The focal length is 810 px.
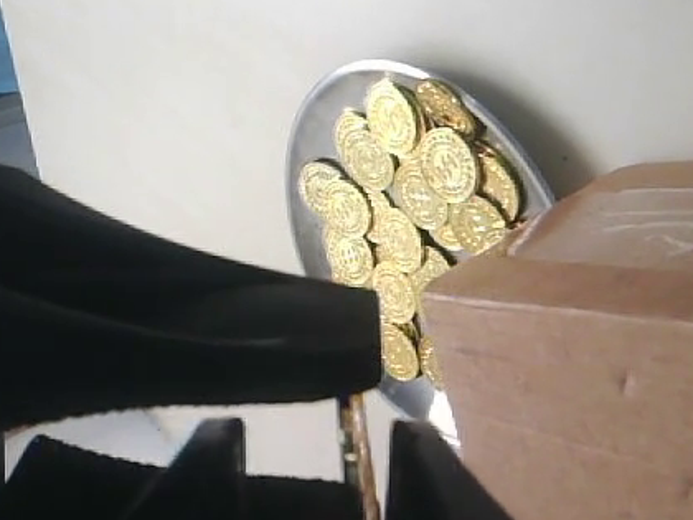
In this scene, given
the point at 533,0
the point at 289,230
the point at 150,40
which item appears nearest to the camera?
the point at 533,0

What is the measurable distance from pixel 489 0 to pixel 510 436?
169mm

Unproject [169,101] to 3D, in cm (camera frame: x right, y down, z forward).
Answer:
(-12.2, -10.9, 55.4)

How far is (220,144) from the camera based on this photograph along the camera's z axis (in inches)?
20.46

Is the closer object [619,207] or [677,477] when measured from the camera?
[677,477]

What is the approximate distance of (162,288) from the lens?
0.351ft

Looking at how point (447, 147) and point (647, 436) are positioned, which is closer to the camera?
point (647, 436)

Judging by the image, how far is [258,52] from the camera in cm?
44.7

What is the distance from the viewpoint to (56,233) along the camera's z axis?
0.358 feet

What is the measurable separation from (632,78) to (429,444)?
0.684 ft

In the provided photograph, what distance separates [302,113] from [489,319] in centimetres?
22.3

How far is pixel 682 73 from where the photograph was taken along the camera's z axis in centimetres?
26.4

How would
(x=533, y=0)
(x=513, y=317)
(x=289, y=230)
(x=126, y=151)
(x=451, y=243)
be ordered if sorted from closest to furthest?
(x=513, y=317) < (x=533, y=0) < (x=451, y=243) < (x=289, y=230) < (x=126, y=151)

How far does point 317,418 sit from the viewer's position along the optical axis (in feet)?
1.84

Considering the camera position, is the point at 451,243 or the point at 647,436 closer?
the point at 647,436

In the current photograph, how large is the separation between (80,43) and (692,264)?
558mm

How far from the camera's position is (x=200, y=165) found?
55.4 centimetres

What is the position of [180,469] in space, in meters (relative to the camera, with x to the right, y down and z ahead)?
(-0.020, 0.025, 0.096)

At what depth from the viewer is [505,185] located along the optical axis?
33.2 cm

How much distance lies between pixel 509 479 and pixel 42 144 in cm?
69.3

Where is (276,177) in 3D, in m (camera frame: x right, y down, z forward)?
(-0.042, -0.049, 0.480)

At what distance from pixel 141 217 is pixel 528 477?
0.51 meters

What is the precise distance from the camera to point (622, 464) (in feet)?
0.66
